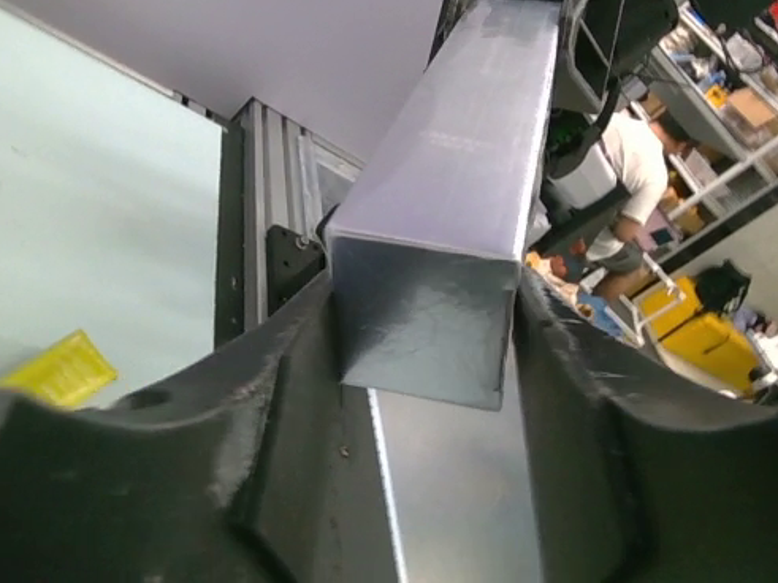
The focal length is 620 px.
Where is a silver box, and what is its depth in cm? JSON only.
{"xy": [427, 235], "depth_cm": 11.4}
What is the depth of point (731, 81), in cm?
406.7
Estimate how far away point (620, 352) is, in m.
0.093
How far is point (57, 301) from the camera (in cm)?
41.7
